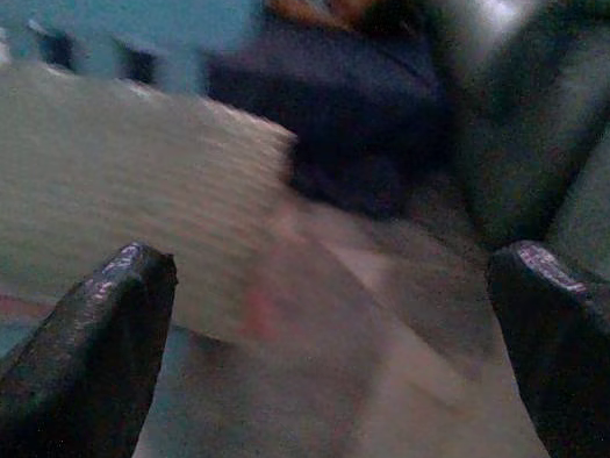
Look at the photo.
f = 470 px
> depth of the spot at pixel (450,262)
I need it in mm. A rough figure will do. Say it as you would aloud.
Nine hundred fifty-seven millimetres
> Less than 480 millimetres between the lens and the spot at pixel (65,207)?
Yep
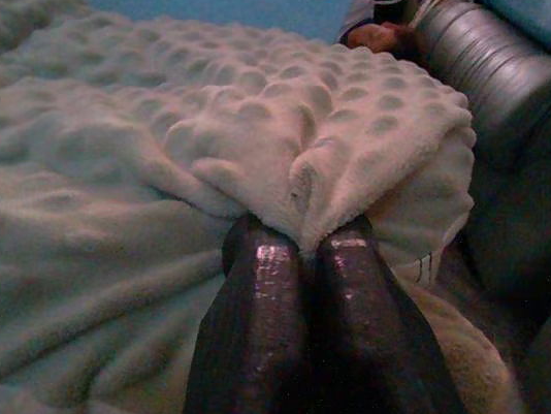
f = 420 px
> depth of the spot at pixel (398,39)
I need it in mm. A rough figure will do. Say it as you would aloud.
One thousand ninety-two millimetres
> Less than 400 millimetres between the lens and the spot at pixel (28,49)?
Yep
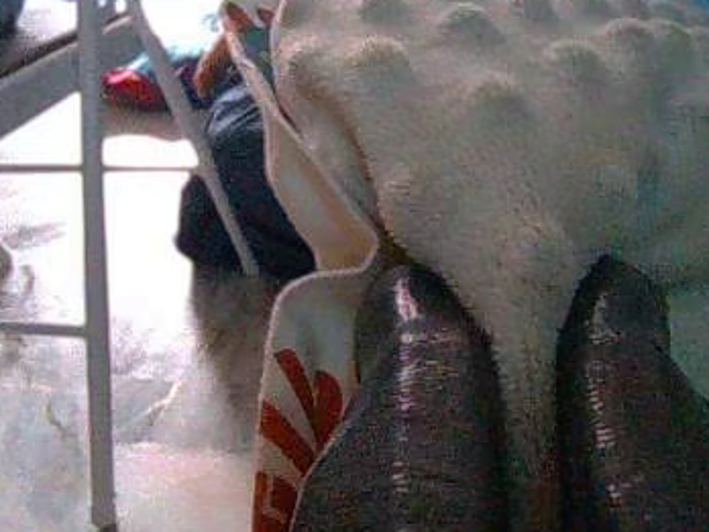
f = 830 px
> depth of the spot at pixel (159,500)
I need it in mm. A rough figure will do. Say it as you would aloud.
Eight hundred fifty-eight millimetres
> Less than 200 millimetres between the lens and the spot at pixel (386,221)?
Yep
